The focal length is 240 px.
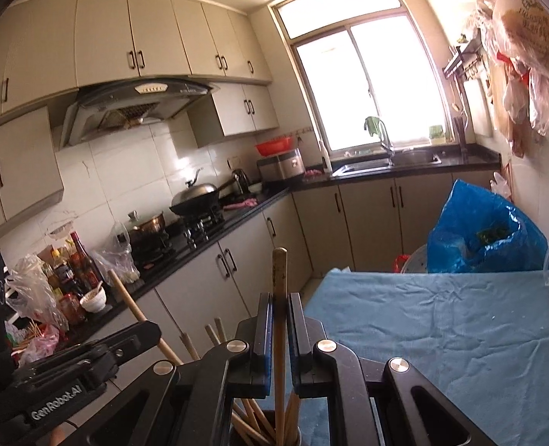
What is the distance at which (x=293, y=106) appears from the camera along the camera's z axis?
1.943 m

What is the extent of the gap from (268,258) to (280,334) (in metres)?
1.313

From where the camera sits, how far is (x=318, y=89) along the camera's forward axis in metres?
1.867

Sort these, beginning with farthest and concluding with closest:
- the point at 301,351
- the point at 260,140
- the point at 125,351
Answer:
the point at 260,140
the point at 125,351
the point at 301,351

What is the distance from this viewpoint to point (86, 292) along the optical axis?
27.87 inches

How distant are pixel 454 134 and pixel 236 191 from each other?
1829mm

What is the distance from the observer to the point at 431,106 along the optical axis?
1.385 m

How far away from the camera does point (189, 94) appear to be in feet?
3.645

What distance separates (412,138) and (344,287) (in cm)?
165.8

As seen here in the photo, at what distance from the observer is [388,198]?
4.336ft

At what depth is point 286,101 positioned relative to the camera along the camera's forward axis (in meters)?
1.948

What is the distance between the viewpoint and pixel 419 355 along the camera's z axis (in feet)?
0.947

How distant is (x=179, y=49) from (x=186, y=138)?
27.32 inches

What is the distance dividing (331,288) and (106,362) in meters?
0.527

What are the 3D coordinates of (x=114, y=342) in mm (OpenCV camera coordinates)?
(-102, 74, 109)

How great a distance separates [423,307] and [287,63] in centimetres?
212.9

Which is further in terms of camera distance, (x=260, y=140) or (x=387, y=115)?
(x=260, y=140)

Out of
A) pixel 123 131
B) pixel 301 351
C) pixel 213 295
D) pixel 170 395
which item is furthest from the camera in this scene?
pixel 123 131

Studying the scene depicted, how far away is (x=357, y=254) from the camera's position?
160.8 cm

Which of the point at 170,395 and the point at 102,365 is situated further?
the point at 102,365

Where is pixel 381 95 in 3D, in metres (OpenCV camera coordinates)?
(0.871, -1.057, 1.588)

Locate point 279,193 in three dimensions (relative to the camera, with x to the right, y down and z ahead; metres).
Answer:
(0.031, -0.196, 1.554)

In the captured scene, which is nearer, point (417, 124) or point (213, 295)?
point (213, 295)
